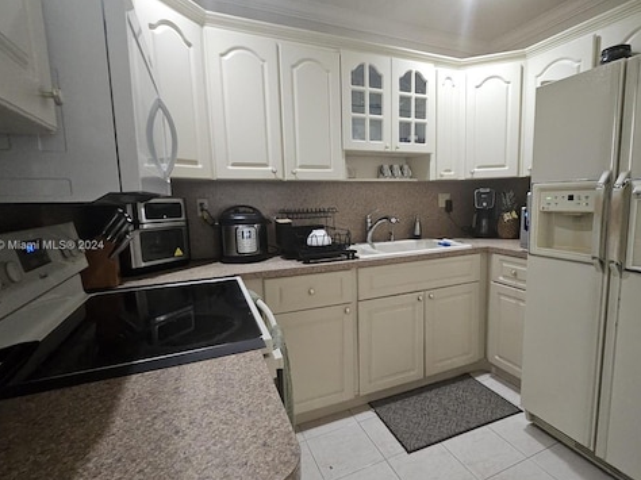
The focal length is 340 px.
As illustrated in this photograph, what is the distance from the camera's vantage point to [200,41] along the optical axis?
1820 millimetres

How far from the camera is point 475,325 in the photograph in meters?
2.17

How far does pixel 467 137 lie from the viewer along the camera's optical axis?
7.68ft

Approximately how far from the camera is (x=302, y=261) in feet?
6.00

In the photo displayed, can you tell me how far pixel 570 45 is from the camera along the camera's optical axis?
1855 millimetres

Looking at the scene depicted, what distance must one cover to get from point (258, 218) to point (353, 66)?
42.5 inches

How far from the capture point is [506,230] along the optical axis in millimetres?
2368

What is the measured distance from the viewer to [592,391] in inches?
52.1

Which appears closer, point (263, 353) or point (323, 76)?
point (263, 353)

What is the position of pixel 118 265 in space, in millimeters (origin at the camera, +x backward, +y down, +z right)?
(-1515, 106, -804)

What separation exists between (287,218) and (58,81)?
150 cm

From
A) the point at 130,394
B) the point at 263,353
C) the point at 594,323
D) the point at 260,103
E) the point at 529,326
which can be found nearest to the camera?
the point at 130,394

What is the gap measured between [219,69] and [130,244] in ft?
3.20

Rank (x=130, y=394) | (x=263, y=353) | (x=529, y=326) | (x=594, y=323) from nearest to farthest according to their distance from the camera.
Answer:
1. (x=130, y=394)
2. (x=263, y=353)
3. (x=594, y=323)
4. (x=529, y=326)

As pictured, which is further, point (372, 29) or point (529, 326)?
point (372, 29)

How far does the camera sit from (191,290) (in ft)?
4.65

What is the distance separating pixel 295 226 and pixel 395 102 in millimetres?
1026

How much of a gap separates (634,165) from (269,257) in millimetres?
1727

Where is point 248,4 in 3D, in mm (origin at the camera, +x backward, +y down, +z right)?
(-2177, -1423, -415)

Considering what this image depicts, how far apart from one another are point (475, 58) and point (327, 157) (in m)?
1.26

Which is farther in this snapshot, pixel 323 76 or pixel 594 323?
pixel 323 76

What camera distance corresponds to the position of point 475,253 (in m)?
2.12

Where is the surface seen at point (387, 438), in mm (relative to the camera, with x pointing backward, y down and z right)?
(-1717, 1024, 355)
